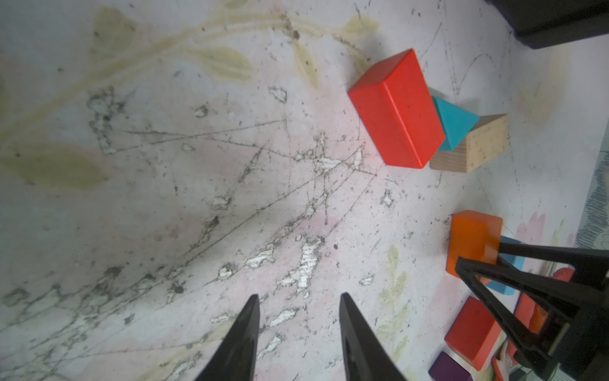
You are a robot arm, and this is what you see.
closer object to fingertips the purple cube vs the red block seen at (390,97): the red block
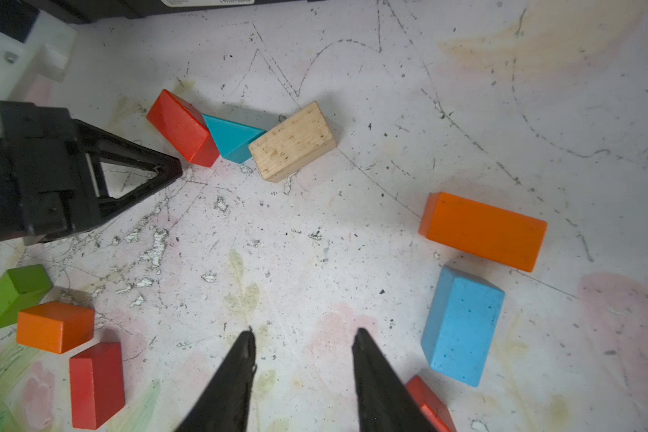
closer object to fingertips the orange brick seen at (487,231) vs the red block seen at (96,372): the orange brick
